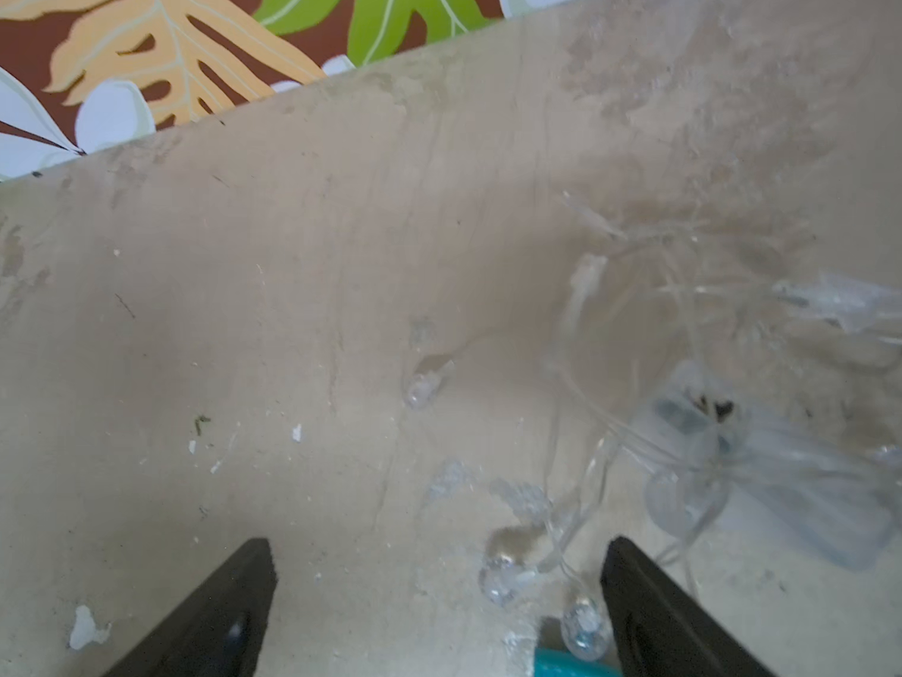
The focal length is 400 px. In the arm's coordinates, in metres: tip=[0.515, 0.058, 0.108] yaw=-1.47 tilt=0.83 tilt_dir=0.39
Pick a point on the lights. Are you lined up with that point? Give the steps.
Lights: pixel (732, 448)
Where the gripper would land if lowered vertically: (497, 525)
Error right in the picture ≈ 0.095 m
Error up in the picture ≈ 0.029 m
Picture right, in the arm's axes = (cos(yaw), sin(yaw)) = (cos(-1.47), sin(-1.47)) = (0.101, -0.995)
Picture up, in the arm's axes = (-sin(yaw), cos(yaw)) = (0.995, 0.101)
Move = error right · picture right + error up · picture up = 0.095 · (0.101, -0.995) + 0.029 · (0.995, 0.101) = (0.038, -0.092) m
New position = tip + move = (0.515, 0.058) + (0.038, -0.092) = (0.553, -0.034) m
Length of the move = √(0.038² + (-0.092)²) = 0.100 m
Lined up (within 0.02 m)? 0.100 ≥ 0.02, so no
